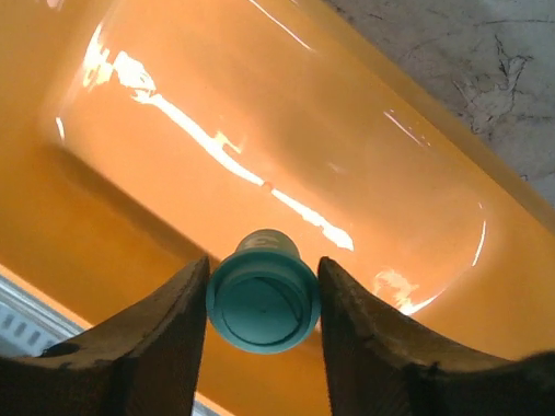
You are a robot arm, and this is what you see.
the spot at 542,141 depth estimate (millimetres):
194
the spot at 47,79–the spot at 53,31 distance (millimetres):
27
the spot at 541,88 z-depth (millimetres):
184
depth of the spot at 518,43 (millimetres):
178
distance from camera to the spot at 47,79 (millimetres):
195
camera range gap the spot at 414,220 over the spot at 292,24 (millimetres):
33
